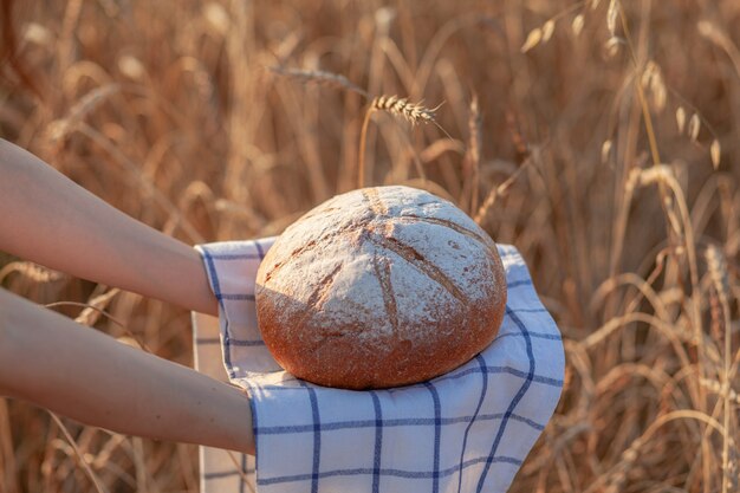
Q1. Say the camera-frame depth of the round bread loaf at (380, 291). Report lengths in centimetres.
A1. About 109.5 cm

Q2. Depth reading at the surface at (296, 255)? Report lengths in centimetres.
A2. About 115.1 cm

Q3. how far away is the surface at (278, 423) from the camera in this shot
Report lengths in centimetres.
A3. About 105.5 cm

